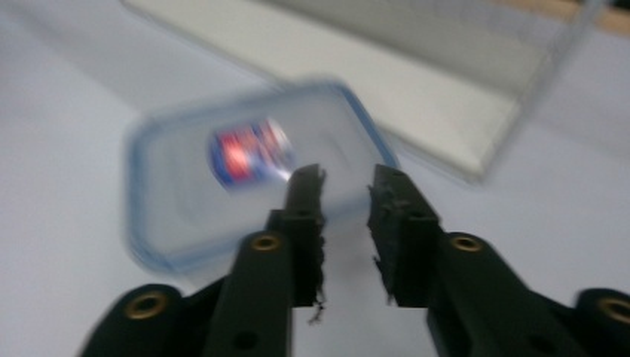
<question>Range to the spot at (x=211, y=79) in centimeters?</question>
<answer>About 27.3 centimetres</answer>
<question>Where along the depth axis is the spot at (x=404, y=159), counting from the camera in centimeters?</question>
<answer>About 21.5 centimetres</answer>
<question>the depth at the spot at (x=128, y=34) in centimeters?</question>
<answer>About 31.8 centimetres</answer>
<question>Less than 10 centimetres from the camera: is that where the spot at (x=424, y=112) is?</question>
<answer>No</answer>
